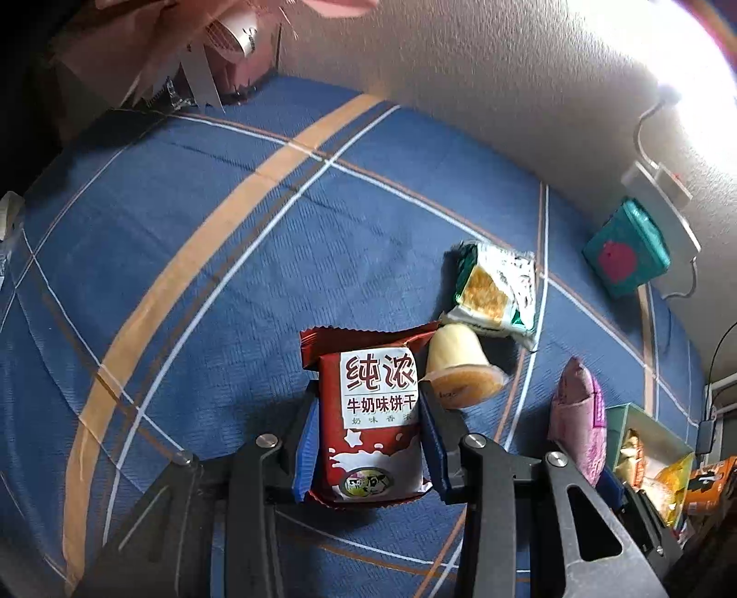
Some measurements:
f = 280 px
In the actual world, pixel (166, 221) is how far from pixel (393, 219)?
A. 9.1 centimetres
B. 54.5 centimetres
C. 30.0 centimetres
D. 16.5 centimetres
D
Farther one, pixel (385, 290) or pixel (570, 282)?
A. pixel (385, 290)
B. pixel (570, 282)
B
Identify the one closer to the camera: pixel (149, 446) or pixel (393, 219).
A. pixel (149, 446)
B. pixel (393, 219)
A
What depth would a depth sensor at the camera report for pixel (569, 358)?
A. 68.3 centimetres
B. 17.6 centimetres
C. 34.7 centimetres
B
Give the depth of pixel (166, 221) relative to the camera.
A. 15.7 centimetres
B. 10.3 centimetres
A
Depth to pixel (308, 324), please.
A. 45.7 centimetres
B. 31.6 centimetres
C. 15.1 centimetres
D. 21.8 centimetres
C
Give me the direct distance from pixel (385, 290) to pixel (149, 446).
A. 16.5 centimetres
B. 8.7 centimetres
A
